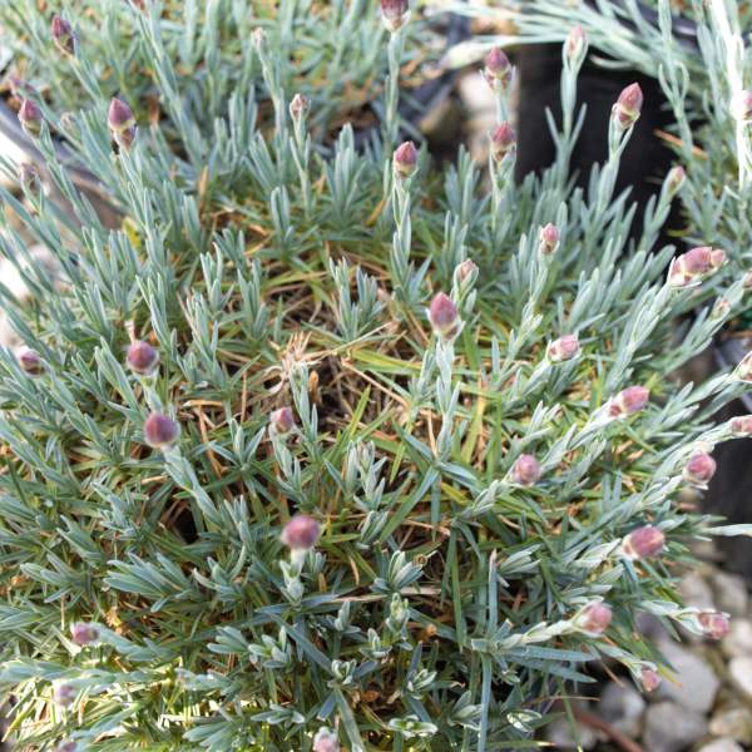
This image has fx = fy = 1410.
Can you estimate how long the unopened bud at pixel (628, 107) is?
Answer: Approx. 1.1 cm.
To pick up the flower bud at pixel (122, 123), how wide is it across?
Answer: Approx. 0.6 cm.
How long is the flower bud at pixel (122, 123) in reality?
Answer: Approx. 1.2 cm.
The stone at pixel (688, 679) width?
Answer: Approx. 2.5 cm.
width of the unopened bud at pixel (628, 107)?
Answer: Approx. 0.6 cm.
